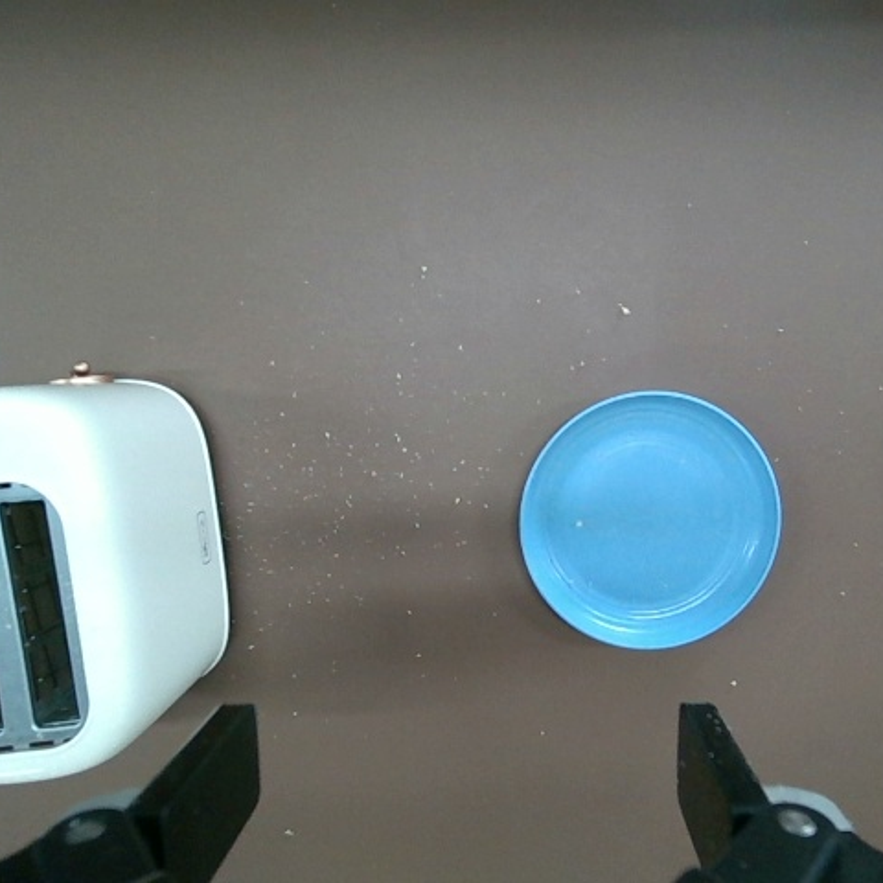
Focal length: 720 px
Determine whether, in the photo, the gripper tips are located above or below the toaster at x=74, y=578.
The gripper tips appear below the toaster at x=74, y=578 in the photo.
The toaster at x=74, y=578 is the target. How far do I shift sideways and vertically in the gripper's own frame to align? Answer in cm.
It's 22.9cm left and 2.7cm down in the gripper's frame.
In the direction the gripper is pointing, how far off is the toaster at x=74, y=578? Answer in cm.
Roughly 21.7cm.
